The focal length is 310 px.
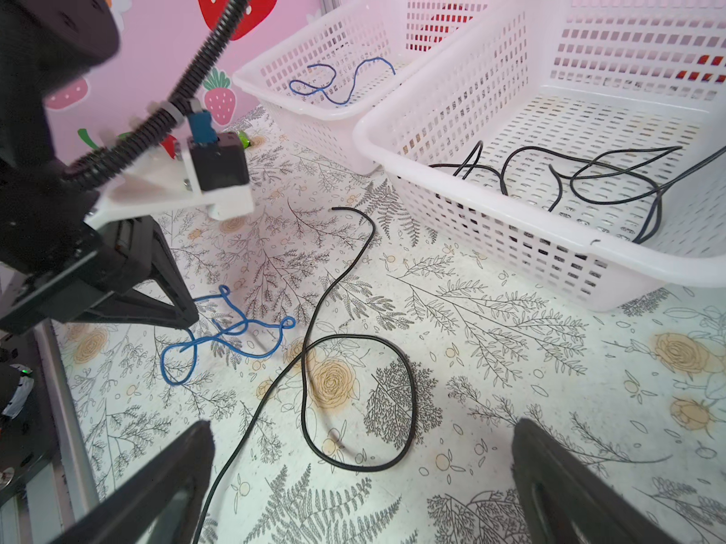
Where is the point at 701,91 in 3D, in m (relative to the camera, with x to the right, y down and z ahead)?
(0.351, -0.176, 0.312)

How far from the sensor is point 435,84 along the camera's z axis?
0.305 metres

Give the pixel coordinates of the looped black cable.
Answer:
(308, 375)

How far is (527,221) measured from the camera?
6.67 inches

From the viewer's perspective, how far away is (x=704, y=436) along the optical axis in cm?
18.4

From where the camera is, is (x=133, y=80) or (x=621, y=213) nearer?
(x=621, y=213)

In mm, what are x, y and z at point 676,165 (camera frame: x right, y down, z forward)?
(301, -97, 290)

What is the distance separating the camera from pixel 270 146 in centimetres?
50.2

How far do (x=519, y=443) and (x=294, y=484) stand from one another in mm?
185

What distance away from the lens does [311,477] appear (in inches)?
8.66

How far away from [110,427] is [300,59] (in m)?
0.501

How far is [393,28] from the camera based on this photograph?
1.770 feet

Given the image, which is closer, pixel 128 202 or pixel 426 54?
pixel 128 202

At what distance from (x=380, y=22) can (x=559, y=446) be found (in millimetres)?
640

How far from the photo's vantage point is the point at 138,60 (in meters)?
0.500

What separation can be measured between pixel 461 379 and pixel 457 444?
0.042 metres

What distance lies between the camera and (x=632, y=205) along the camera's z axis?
0.905 ft

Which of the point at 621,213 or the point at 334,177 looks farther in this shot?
the point at 334,177
